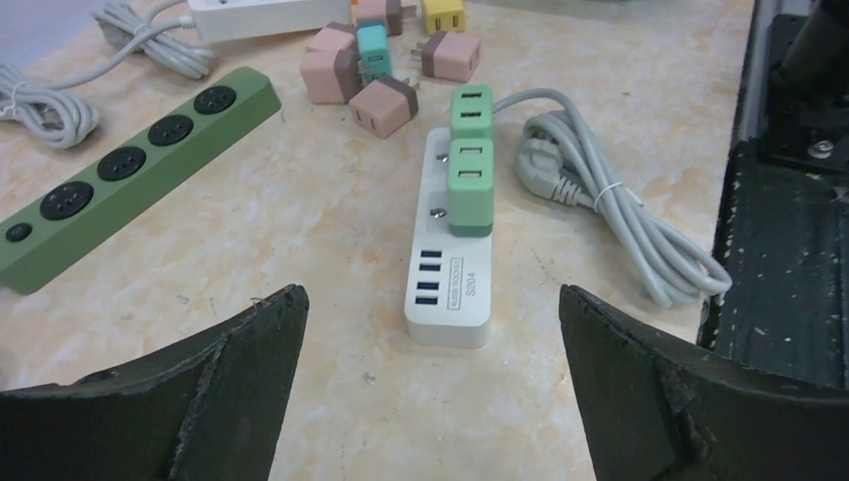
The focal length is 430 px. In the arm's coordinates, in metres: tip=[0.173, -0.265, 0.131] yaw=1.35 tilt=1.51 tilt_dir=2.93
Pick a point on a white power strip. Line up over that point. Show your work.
White power strip: pixel (450, 278)
Spot straight below the gripper: (458, 399)
Offset right in the image ≈ -0.001 m
Offset up in the image ≈ 0.060 m
Image right, in the arm's axes = (cos(yaw), sin(yaw)) = (cos(1.35), sin(1.35)) = (0.219, 0.976)
Image up, in the arm's axes = (-sin(yaw), cos(yaw)) = (-0.976, 0.219)
Move = offset right × image right + offset up × image up = -0.001 × (0.219, 0.976) + 0.060 × (-0.976, 0.219) = (-0.059, 0.012) m
Target = tip + move = (0.173, -0.265) + (-0.059, 0.012) = (0.114, -0.253) m
Distance to move = √((-0.059)² + 0.012²) = 0.060 m
Lined up before the move (within 0.02 m)? 0.060 ≥ 0.02, so no
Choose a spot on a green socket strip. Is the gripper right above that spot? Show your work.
Green socket strip: pixel (80, 212)
Spot straight below the gripper: (458, 399)
Offset right in the image ≈ -0.266 m
Offset up in the image ≈ 0.126 m
Image right, in the arm's axes = (cos(yaw), sin(yaw)) = (cos(1.35), sin(1.35)) = (0.219, 0.976)
Image up, in the arm's axes = (-sin(yaw), cos(yaw)) = (-0.976, 0.219)
Move = offset right × image right + offset up × image up = -0.266 × (0.219, 0.976) + 0.126 × (-0.976, 0.219) = (-0.181, -0.232) m
Target = tip + move = (0.173, -0.265) + (-0.181, -0.232) = (-0.008, -0.497) m
Distance to move = √((-0.181)² + (-0.232)²) = 0.294 m
Lined up (within 0.02 m)? 0.294 ≥ 0.02, so no
